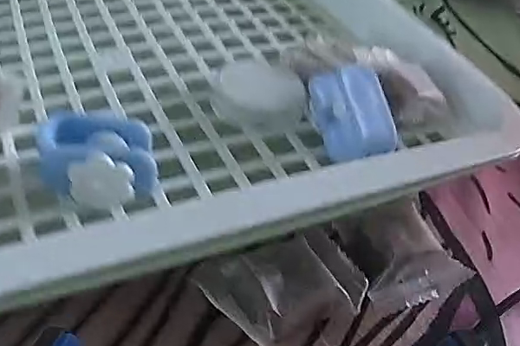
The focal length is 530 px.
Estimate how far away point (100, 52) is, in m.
0.242
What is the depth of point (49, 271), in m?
0.125
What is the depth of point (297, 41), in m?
0.279
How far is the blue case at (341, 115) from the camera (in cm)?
21.1
